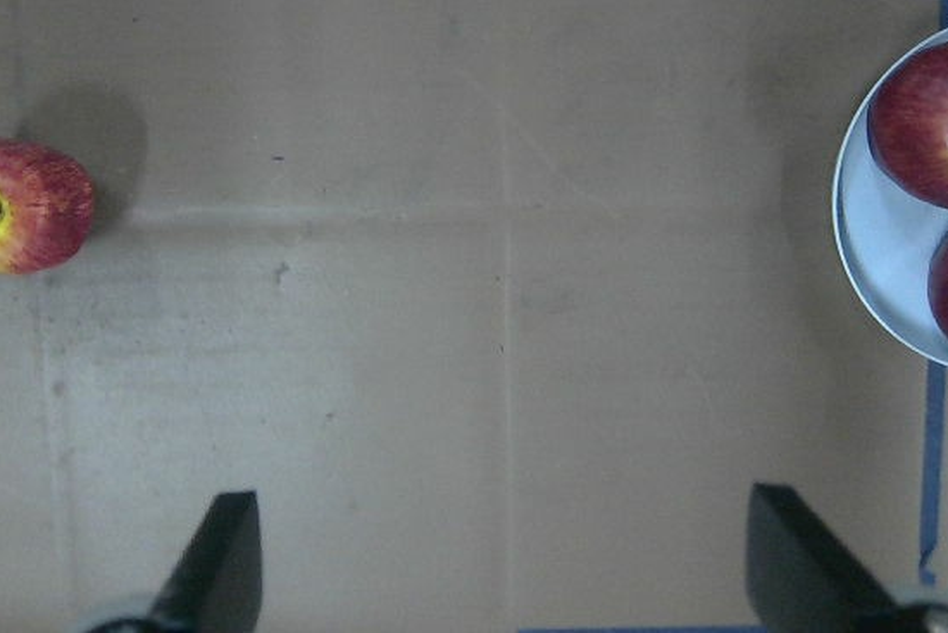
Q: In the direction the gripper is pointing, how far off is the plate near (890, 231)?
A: about 10.2 in
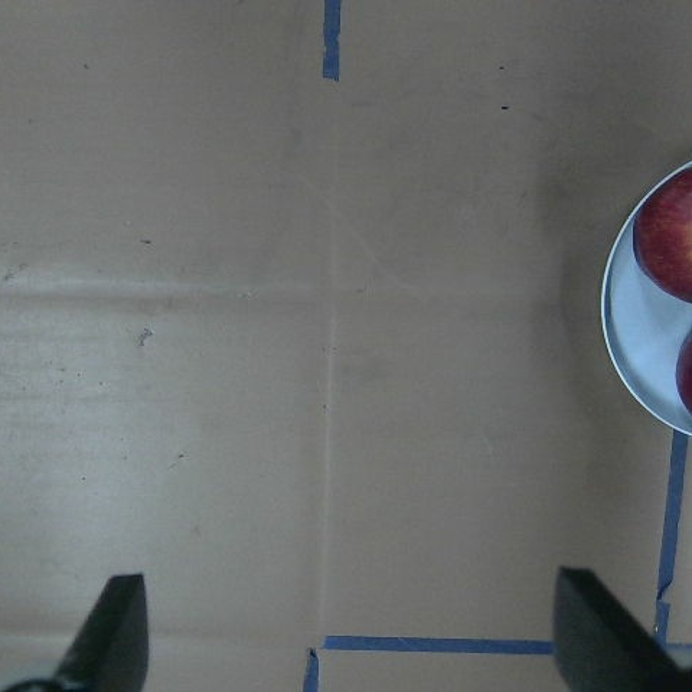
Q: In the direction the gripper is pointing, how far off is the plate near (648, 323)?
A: about 10.5 in
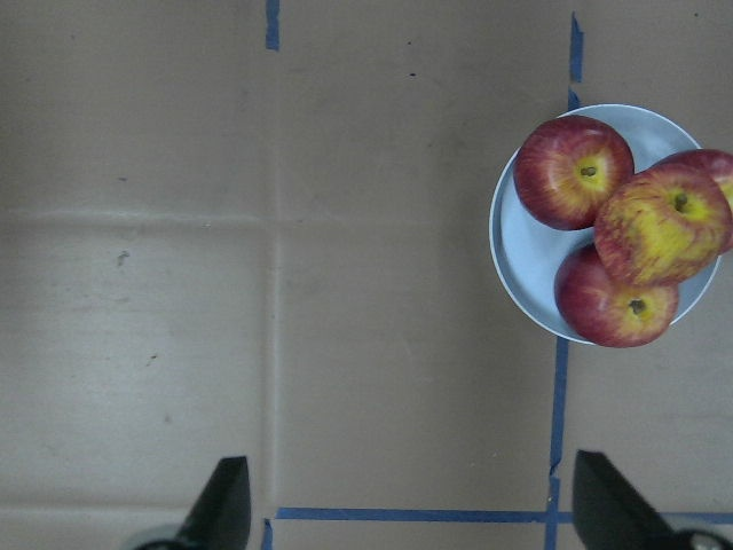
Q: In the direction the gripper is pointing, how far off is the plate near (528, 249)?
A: about 10.3 in
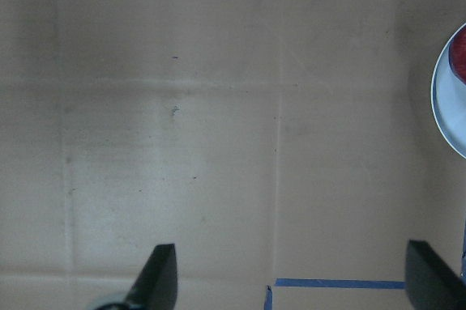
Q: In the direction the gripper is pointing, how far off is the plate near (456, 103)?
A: about 10.6 in
